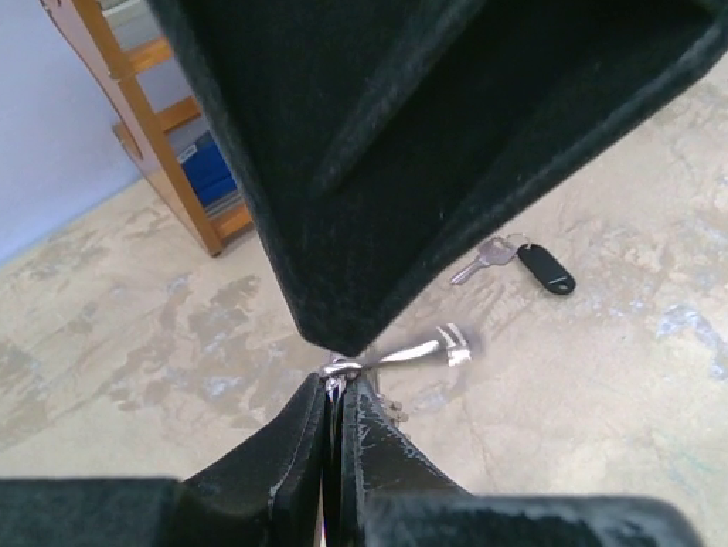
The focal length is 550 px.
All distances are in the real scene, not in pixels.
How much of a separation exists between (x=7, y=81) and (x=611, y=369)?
0.485 m

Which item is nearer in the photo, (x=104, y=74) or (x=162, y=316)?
(x=104, y=74)

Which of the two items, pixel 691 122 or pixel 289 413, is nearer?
pixel 289 413

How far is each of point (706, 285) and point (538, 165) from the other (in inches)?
13.10

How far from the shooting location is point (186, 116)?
0.520m

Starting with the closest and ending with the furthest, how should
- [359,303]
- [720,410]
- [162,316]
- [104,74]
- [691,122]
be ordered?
[359,303] < [720,410] < [104,74] < [162,316] < [691,122]

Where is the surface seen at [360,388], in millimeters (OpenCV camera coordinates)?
(-1, 27, 129)

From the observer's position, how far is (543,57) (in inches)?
2.70

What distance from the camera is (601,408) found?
0.302 metres

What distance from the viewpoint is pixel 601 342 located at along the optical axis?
0.329 metres

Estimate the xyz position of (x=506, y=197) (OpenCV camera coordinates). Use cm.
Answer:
(2.0, -1.1, 7.8)

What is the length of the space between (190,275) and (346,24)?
0.376m

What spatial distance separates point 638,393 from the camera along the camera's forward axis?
30.4 centimetres

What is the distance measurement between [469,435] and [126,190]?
373 mm

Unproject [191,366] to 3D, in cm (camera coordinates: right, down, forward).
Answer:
(-11.4, 6.2, 36.3)

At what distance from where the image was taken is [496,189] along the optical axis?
3.08 inches

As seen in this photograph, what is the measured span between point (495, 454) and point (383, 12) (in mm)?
273

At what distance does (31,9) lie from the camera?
0.423 m

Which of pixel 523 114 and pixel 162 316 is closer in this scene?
pixel 523 114

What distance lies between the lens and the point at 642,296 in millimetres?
345

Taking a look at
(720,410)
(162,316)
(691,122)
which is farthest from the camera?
(691,122)

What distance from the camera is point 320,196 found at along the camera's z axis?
8.1cm
